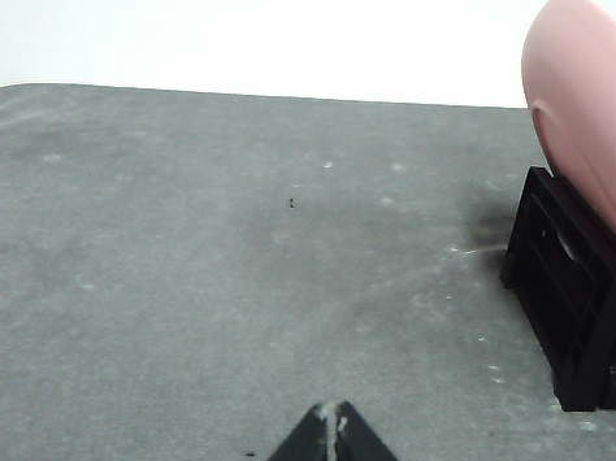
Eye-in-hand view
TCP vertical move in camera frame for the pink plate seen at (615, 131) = up
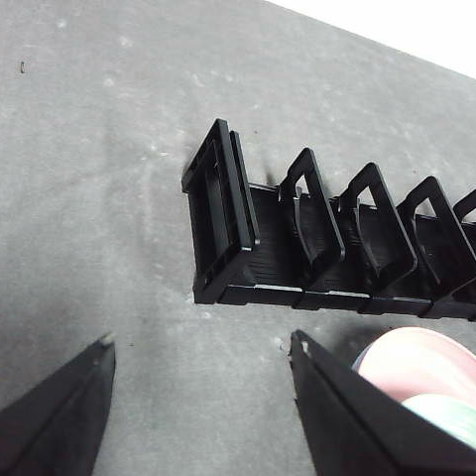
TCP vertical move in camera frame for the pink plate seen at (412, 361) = down
